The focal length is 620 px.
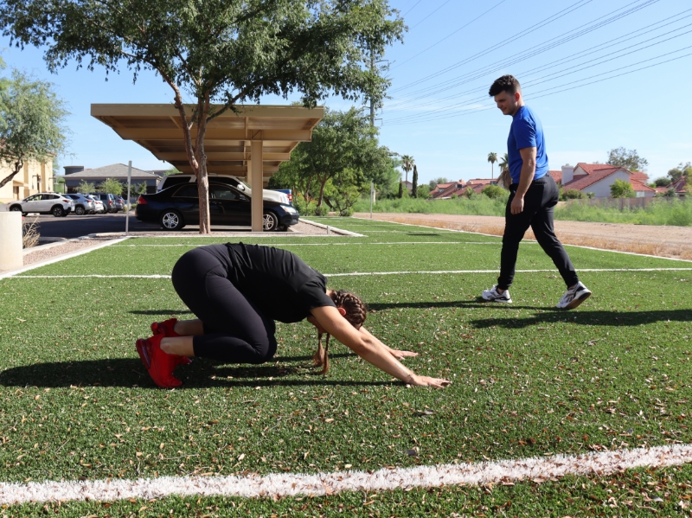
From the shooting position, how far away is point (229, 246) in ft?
12.4

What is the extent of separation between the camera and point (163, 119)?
67.2ft

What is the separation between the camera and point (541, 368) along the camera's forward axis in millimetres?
4027

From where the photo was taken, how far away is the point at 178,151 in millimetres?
30453

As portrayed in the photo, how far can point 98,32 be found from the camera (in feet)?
51.8

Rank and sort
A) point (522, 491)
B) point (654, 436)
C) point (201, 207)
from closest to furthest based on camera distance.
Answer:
point (522, 491) < point (654, 436) < point (201, 207)

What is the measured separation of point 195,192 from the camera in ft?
64.8

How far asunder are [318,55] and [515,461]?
15213mm

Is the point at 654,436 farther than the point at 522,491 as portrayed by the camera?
Yes

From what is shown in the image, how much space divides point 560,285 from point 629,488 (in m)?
5.37

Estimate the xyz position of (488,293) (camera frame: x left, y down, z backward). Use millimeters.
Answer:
(-1482, 360, -6426)

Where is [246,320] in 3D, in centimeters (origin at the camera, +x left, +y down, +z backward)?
(57, 35, -355)

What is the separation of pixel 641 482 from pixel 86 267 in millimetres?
8439

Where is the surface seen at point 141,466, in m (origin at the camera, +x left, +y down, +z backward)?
(0.86, 0.87, -2.60)

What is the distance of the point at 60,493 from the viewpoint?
2.34 metres

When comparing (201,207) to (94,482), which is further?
(201,207)

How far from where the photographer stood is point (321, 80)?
17.2m

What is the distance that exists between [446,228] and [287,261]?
20.1 m

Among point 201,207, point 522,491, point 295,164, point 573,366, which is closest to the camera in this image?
point 522,491

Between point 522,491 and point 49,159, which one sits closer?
point 522,491

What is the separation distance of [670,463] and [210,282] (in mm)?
2448

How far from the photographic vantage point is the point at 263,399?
135 inches

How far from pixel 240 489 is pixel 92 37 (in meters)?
16.1
